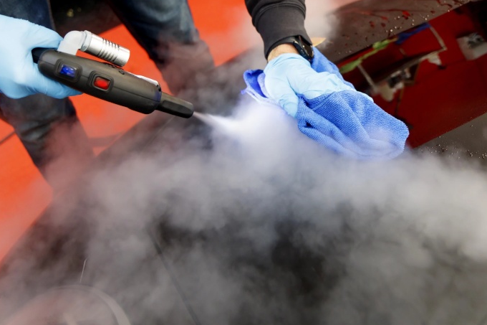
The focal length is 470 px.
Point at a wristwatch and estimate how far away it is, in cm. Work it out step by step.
Position in the image: (298, 46)
Edges: (280, 39), (314, 52)
Size in pixels = sqrt((314 - 280)^2 + (52 - 39)^2) = 36 px
Actual size: about 6.3 cm
Depth = focal length * actual size / size in pixels = 470 * 6.3 / 36 = 82.2 cm
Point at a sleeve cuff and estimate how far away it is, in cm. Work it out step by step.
Position in the image: (281, 25)
Edges: (260, 34), (304, 14)
Size in pixels = sqrt((304 - 260)^2 + (34 - 14)^2) = 48 px
Actual size: about 8.5 cm
Depth = focal length * actual size / size in pixels = 470 * 8.5 / 48 = 83.2 cm
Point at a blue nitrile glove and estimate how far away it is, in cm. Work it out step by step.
Position in the image: (298, 82)
Edges: (264, 78), (353, 87)
Size in pixels = sqrt((353 - 264)^2 + (87 - 78)^2) = 89 px
Actual size: about 14.4 cm
Depth = focal length * actual size / size in pixels = 470 * 14.4 / 89 = 76.0 cm
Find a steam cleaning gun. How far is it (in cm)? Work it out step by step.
Position in the image: (106, 75)
Edges: (34, 48), (192, 114)
Size in pixels = sqrt((192 - 34)^2 + (114 - 48)^2) = 171 px
Actual size: about 24.4 cm
Depth = focal length * actual size / size in pixels = 470 * 24.4 / 171 = 67.1 cm
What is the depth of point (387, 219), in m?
0.626
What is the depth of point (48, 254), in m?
0.678
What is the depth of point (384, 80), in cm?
77.7
